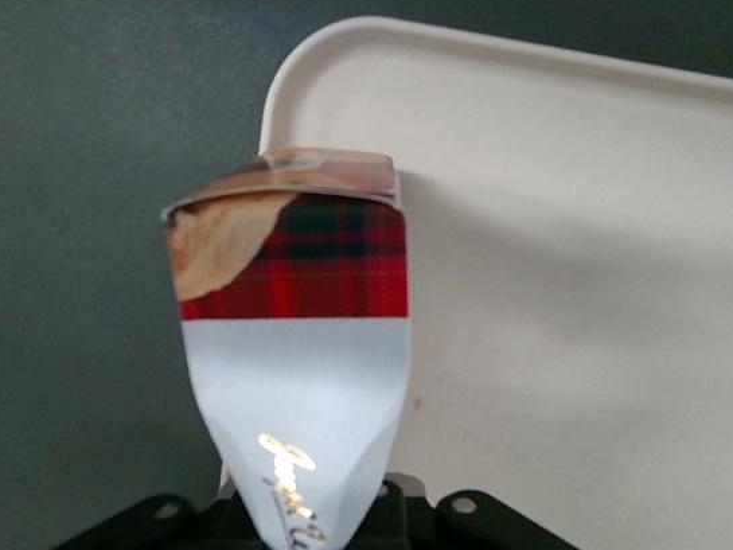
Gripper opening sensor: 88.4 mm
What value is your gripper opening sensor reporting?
My gripper opening sensor is reporting 88.4 mm.
Who is nearer to the camera, the spot at (722,539) or the box at (296,311)?
The box at (296,311).
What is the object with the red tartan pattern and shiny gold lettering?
A cardboard food box
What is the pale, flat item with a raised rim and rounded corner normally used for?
It is normally used for holding or carrying things such as food and dishes.
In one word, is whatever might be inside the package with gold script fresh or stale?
Unknown
